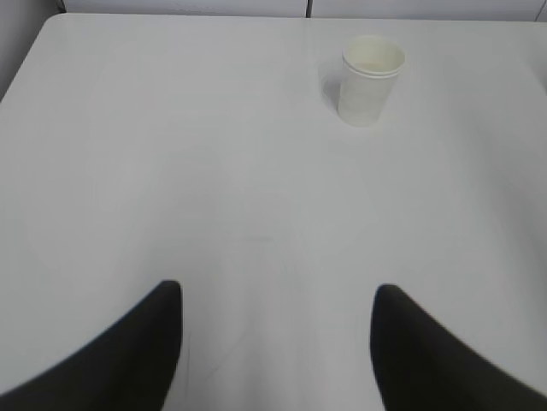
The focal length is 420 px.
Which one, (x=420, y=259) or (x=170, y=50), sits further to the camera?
(x=170, y=50)

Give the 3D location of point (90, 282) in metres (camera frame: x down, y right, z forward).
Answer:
(0.080, -0.168, 0.382)

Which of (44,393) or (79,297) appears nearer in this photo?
(44,393)

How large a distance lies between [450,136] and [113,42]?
1.617 ft

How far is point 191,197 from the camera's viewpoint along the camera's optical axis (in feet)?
1.470

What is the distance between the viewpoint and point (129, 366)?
79mm

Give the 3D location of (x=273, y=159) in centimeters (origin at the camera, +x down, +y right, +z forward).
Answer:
(-3.9, -0.3, 48.6)

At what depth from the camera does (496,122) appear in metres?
0.540

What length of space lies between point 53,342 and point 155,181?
0.601 ft

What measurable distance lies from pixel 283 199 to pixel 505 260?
226mm

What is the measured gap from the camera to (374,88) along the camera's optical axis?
1.540ft

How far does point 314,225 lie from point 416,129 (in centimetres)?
20.3

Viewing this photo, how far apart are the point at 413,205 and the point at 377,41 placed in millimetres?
194

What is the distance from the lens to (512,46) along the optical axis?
0.658 meters

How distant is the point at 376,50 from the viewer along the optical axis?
489 mm

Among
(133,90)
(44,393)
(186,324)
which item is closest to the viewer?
(44,393)

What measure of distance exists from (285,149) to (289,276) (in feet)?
0.550

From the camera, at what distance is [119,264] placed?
0.395m

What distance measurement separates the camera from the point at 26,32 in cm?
63.7

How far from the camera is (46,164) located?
0.468m

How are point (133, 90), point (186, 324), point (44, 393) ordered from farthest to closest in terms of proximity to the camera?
point (133, 90) → point (186, 324) → point (44, 393)

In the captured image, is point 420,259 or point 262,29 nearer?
point 420,259

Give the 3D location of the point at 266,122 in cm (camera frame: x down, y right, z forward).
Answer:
(-9.0, -1.2, 52.7)
